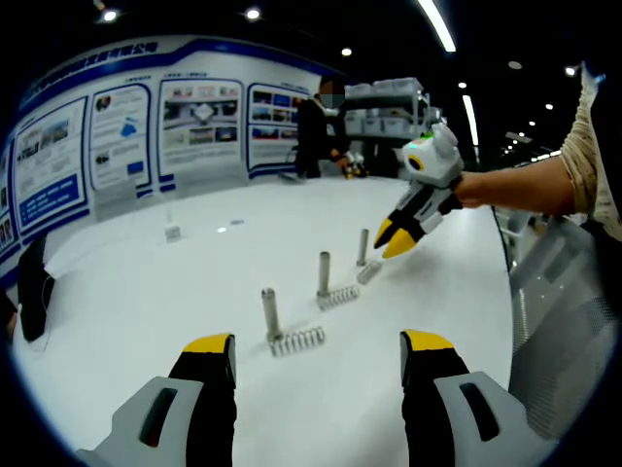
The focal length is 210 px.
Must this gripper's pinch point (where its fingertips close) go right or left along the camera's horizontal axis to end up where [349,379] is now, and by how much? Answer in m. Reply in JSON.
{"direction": "right", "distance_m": 0.026}

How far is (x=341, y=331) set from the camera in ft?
0.64

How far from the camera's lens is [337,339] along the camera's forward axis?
0.18m

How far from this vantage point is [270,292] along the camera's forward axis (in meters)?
0.17

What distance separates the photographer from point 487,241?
1.373 ft

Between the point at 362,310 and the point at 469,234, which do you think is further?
the point at 469,234

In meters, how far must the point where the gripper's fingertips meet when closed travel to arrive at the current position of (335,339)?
0.08

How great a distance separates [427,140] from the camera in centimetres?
22.0

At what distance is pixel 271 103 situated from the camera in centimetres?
209.9

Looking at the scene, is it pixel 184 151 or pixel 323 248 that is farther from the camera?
pixel 184 151

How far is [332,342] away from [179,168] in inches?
84.51

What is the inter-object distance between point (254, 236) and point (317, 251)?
14.6 cm

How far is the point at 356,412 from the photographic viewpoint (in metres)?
0.11

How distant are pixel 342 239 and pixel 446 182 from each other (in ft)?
0.77

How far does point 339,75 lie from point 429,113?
158.9 cm

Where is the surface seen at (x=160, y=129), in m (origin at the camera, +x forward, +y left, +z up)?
(1.356, 1.458, 1.035)

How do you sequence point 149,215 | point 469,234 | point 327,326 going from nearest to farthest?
point 327,326
point 469,234
point 149,215

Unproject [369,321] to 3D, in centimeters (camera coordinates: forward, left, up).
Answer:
(20.7, -6.1, -9.1)

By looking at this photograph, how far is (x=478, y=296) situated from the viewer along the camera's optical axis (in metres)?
0.23

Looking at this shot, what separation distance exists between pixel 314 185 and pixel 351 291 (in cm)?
90.5

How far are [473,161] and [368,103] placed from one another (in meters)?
2.53

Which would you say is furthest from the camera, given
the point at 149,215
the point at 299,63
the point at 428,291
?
the point at 299,63

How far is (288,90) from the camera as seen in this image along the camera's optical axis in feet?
7.12

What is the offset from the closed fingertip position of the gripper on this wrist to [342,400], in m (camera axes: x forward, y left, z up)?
(0.008, -0.019, -0.067)

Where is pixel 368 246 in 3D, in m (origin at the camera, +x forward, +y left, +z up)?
(0.384, -0.105, -0.015)

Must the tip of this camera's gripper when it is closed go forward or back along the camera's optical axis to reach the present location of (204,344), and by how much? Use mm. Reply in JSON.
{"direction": "back", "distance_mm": 33}

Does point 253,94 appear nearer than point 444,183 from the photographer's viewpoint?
No
